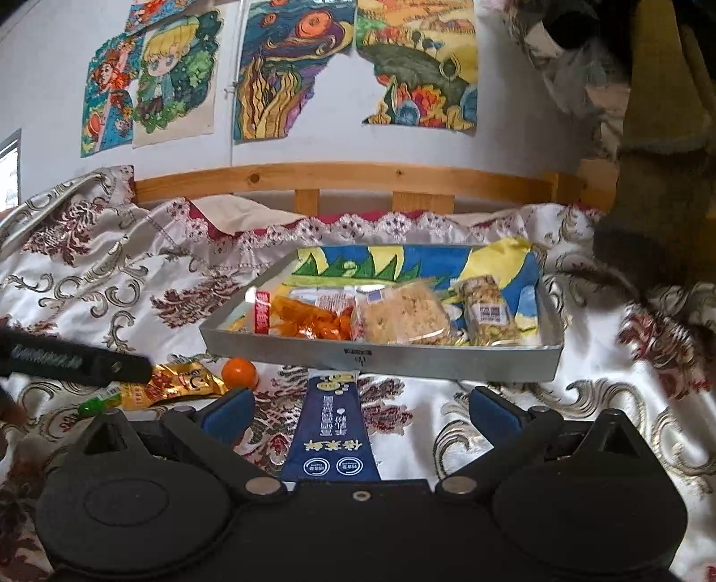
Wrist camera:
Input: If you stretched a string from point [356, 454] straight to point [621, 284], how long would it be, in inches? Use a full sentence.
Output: The segment joining point [356, 454] and point [621, 284] has a length of 13.5 inches.
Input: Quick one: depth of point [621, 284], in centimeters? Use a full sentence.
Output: The camera sees point [621, 284] at a depth of 29.5 centimeters.
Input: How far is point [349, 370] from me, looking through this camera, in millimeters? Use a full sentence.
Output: Along the camera's viewing axis, point [349, 370] is 285 millimeters out.
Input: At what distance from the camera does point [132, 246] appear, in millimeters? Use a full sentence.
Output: The camera is separated from point [132, 246] by 487 millimeters.
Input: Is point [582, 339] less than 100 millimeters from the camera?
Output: Nope
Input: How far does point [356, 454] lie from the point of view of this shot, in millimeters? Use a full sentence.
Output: The distance between the lens and point [356, 454] is 149 millimeters.
